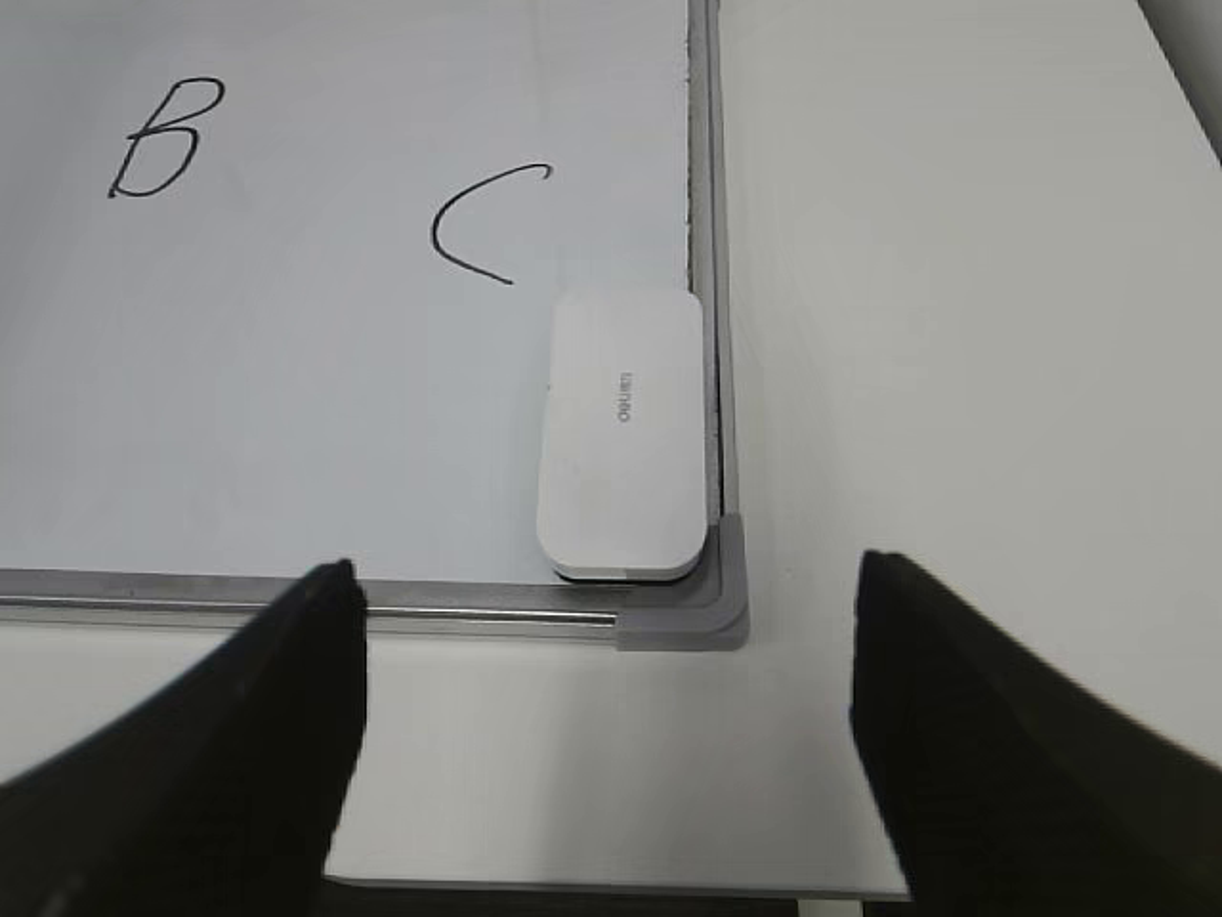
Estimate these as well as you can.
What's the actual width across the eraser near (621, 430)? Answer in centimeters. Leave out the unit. 6.2
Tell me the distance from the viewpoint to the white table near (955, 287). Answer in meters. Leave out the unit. 0.424
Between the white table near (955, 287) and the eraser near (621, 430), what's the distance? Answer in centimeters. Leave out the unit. 17.9
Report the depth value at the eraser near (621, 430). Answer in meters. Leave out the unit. 0.352
